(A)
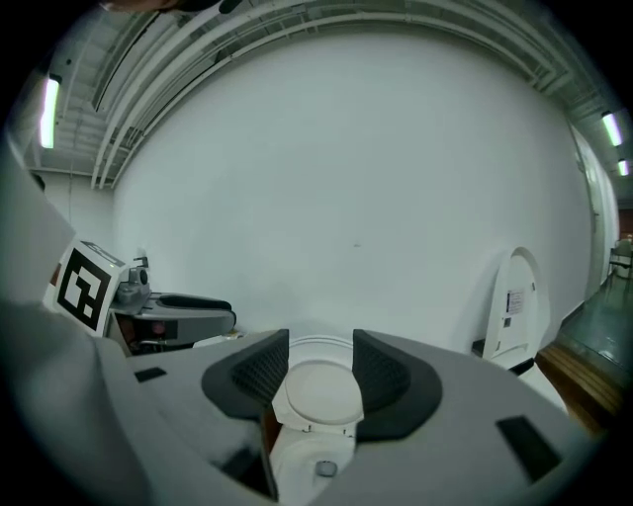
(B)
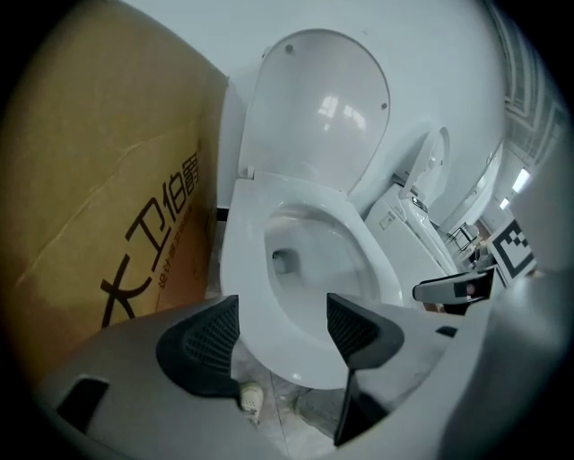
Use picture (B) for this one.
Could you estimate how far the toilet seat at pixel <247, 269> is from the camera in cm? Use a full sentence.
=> The depth of the toilet seat at pixel <247, 269> is 17.5 cm.
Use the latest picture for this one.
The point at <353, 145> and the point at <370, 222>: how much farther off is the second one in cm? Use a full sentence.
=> The difference in camera distance, the point at <370, 222> minus the point at <353, 145>, is 49.8 cm.
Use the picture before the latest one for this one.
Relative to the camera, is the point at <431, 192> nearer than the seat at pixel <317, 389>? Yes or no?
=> No.
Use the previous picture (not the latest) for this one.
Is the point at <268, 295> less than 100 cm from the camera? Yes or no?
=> Yes.
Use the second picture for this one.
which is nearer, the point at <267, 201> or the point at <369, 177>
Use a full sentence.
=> Of the point at <369, 177> and the point at <267, 201>, the one nearer the lens is the point at <267, 201>.
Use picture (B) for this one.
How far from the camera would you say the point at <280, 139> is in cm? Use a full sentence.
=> The distance from the camera to the point at <280, 139> comes out to 27.8 cm.
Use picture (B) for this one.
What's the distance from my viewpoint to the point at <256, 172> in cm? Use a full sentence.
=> The picture puts the point at <256, 172> at a depth of 31.1 cm.
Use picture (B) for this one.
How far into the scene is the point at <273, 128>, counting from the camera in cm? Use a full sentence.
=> The estimated depth of the point at <273, 128> from the camera is 25.7 cm.
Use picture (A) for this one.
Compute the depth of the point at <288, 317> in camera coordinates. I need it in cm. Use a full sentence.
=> The camera sees the point at <288, 317> at a depth of 61.4 cm.
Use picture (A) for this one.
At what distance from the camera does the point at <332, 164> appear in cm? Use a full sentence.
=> The z-distance from the camera to the point at <332, 164> is 52.2 cm.
